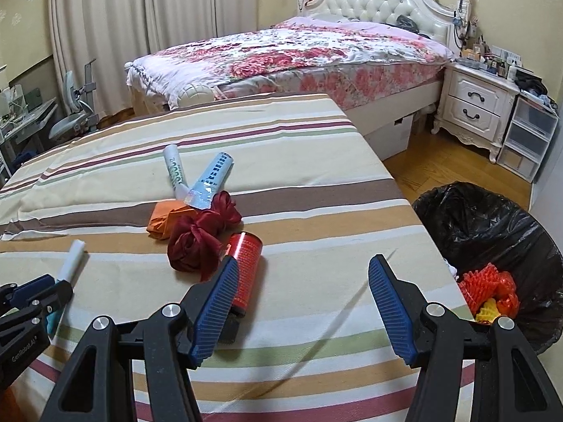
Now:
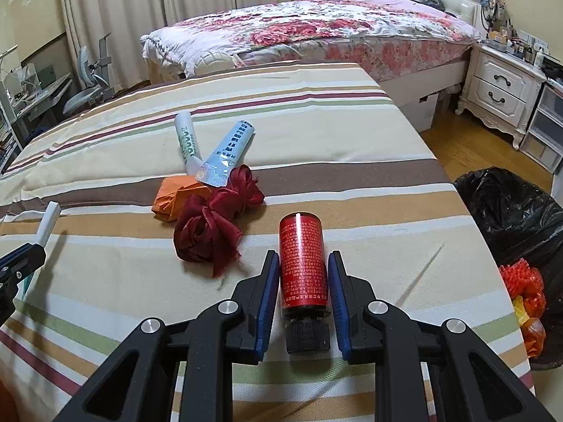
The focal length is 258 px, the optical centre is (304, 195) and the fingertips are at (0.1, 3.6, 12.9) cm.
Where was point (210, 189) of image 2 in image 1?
[196, 211]
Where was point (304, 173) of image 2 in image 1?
[275, 196]
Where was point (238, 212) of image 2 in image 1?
[220, 229]
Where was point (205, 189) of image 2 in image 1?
[192, 211]
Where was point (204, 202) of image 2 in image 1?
[192, 221]
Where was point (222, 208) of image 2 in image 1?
[207, 226]
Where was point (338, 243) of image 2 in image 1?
[300, 252]
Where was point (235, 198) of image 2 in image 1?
[217, 218]
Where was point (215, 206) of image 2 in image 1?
[201, 224]
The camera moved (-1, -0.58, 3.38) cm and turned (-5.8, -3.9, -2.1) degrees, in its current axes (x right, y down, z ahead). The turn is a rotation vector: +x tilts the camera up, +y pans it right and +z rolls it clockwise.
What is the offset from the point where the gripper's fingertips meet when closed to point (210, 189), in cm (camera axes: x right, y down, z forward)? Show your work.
Same point in image 1: (196, 211)
Lens distortion: small
Without the rotation = (196, 211) rotated by (5.8, 3.9, 2.1) degrees = (216, 181)
Disparity in y = 181 − 189 = -8 px, too small to triangulate
Depth ≈ 16.6 cm
Right of the camera ≈ -6.4 cm
Down from the camera ≈ -0.4 cm
From the fingertips = (right, down, depth) − fingertips = (-6.4, -0.4, 16.6) − (0.1, 3.6, 12.9) = (-6.5, -4.0, 3.7) cm
Between the fingers? no
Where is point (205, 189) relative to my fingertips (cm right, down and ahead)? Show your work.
Same point in image 1: (192, 211)
Lens distortion: small
Without the rotation = (192, 211) rotated by (5.8, 3.9, 2.1) degrees = (212, 181)
Disparity in y = 181 − 189 = -8 px, too small to triangulate
Depth ≈ 16.4 cm
Right of the camera ≈ -6.7 cm
Down from the camera ≈ -0.4 cm
From the fingertips = (right, down, depth) − fingertips = (-6.7, -0.4, 16.4) − (0.1, 3.6, 12.9) = (-6.8, -4.0, 3.5) cm
Between the fingers? no
